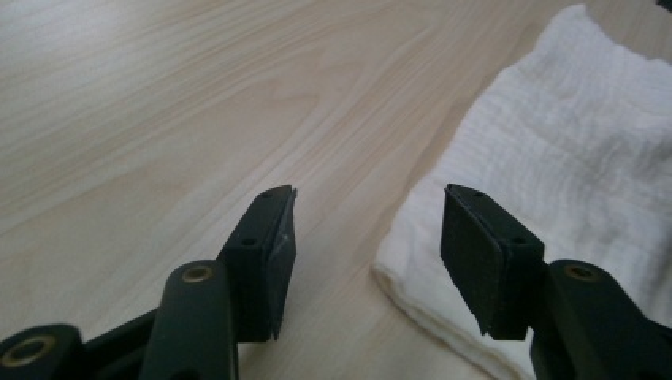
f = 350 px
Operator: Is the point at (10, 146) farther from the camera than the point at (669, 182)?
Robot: No
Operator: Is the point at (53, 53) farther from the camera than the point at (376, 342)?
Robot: Yes
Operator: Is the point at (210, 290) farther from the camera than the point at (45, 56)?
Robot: No
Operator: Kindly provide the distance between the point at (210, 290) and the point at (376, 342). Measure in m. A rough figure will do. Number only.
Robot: 0.09
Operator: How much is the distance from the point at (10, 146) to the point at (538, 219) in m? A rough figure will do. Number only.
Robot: 0.24
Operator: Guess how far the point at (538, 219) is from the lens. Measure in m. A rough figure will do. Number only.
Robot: 0.18
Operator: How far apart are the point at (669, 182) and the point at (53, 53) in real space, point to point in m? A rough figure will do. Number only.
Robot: 0.35
